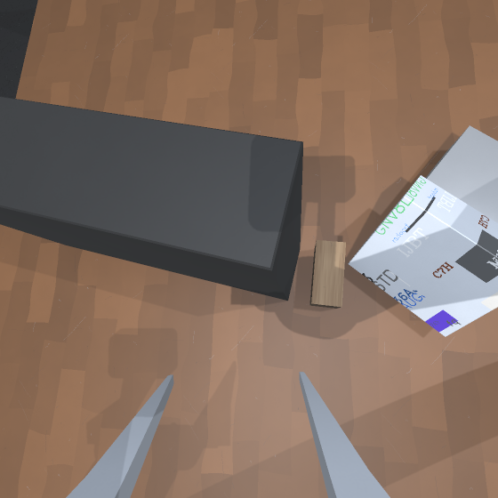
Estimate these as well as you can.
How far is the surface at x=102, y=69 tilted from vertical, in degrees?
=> 90
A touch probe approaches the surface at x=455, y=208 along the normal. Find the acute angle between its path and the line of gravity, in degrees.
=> 35
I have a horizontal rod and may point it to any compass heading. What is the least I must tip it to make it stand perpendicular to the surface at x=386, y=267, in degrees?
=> 35
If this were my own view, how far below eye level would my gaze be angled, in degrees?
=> 75
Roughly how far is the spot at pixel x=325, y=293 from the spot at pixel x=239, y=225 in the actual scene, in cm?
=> 16.5
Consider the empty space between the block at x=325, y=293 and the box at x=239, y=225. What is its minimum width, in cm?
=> 1.4
